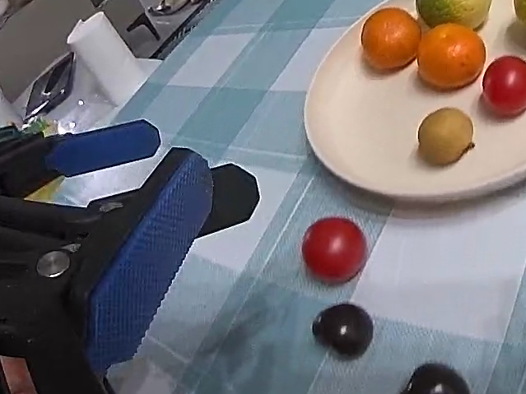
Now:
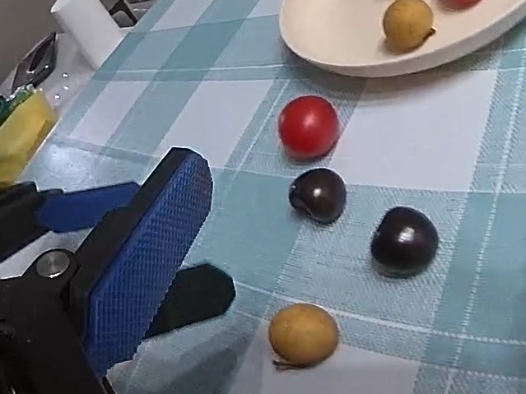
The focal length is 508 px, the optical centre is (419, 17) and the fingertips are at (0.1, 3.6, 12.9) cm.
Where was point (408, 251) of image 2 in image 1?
out of view
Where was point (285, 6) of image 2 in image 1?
[310, 95]
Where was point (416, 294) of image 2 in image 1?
out of view
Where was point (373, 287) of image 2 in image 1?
out of view
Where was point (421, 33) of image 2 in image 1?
[460, 148]
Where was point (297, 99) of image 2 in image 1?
[322, 219]
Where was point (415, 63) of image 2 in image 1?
[451, 193]
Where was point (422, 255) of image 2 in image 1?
out of view
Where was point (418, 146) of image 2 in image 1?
[452, 285]
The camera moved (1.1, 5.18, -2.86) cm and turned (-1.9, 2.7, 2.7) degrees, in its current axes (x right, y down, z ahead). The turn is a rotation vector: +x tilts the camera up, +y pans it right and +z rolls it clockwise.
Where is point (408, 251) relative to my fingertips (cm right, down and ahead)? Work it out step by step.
Same point in image 1: out of view, so can't triangulate
Depth ≈ 18.2 cm
Right of the camera ≈ -0.4 cm
Down from the camera ≈ 9.1 cm
Offset = (right, down, depth) − fingertips = (-0.4, 9.1, 18.2) − (0.1, 3.6, 12.9) = (-0.5, 5.5, 5.3) cm
Is that point where the fingertips would close? no
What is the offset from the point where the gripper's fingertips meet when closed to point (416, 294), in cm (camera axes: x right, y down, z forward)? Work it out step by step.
Same point in image 1: out of view, so can't triangulate
Depth ≈ 18.2 cm
Right of the camera ≈ -0.1 cm
Down from the camera ≈ 11.1 cm
Offset = (right, down, depth) − fingertips = (-0.1, 11.1, 18.2) − (0.1, 3.6, 12.9) = (-0.2, 7.5, 5.3) cm
Is that point where the fingertips would close? no
